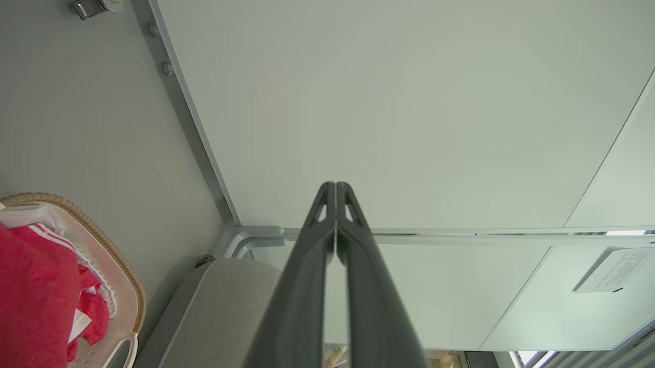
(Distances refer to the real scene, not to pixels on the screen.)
distance from point x=294, y=230 to point x=144, y=313 is roughly 52.4 centimetres
Of the pair point x=294, y=230 and point x=144, y=313, the one farther out is point x=294, y=230.
The z-distance from the camera to point x=107, y=285 is 38.3 centimetres.
Point x=268, y=171 lies at a distance from point x=545, y=42 of about 73.0 centimetres.
Between point x=103, y=309 and point x=141, y=211, the one more in the foreground is point x=103, y=309.
In this image, the depth of point x=545, y=42 is roughly 49.1 centimetres.
From where the picture was taken, point x=268, y=171 is about 76.0 centimetres away.
